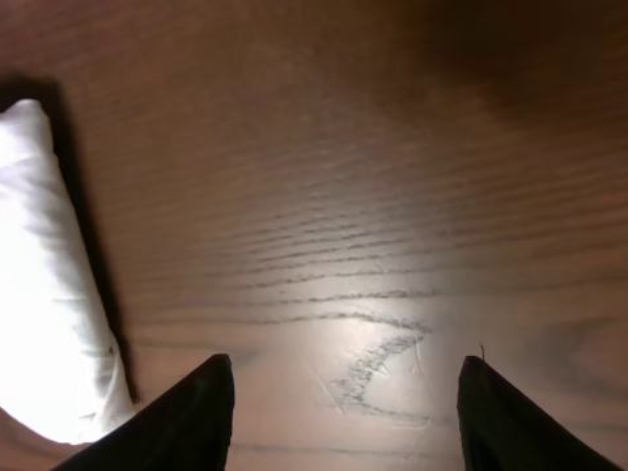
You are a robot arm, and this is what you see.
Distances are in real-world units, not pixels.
The spot at x=117, y=29 and the spot at x=520, y=312 sit about eight inches from each other.
From the viewpoint, the spot at x=9, y=450 is farther than the spot at x=117, y=29 by approximately four inches.
For the spot at x=329, y=287 versus the spot at x=310, y=35, the deeper object is the spot at x=329, y=287.
The spot at x=33, y=132 is at a depth of eight inches.
The scene depth at the spot at x=520, y=312 is seven inches.
The spot at x=626, y=432 has a depth from the camera of seven inches.
